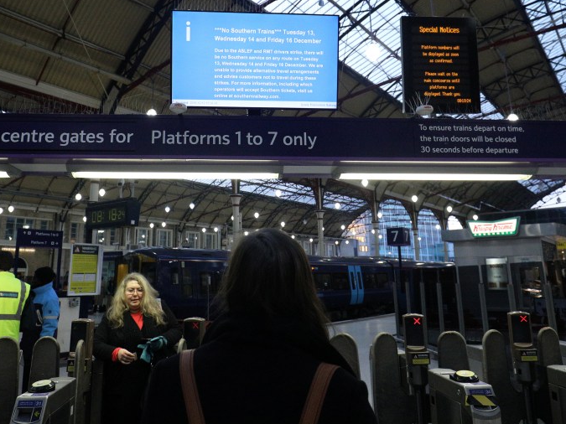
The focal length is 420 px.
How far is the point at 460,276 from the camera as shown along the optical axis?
9.07m

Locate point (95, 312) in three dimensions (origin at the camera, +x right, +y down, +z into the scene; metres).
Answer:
(-6.50, 3.46, 14.23)

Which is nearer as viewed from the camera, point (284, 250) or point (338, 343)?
point (284, 250)

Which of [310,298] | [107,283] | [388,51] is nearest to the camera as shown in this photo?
[310,298]

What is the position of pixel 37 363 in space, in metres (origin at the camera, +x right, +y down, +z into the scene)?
(-2.11, 1.30, 3.51)

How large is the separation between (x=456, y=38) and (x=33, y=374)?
5926mm

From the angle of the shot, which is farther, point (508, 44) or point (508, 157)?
point (508, 44)

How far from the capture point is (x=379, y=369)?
4.09 metres

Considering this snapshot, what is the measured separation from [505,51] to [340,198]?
2429 cm

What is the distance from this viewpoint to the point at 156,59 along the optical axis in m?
16.3

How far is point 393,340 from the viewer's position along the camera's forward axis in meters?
4.16

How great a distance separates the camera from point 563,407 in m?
3.83

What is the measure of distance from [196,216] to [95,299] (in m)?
21.6

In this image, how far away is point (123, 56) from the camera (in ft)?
50.6

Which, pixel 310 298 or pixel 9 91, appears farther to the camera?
pixel 9 91

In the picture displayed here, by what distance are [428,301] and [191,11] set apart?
833cm

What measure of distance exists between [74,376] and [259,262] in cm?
317

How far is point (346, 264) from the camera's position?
1790 centimetres

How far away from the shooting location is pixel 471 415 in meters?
3.13

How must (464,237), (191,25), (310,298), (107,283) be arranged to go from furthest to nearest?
(107,283) → (464,237) → (191,25) → (310,298)

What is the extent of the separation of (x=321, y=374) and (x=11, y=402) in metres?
3.77

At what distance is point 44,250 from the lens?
2864 cm

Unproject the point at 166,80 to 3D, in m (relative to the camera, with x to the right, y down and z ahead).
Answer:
(-4.93, -5.53, 17.43)
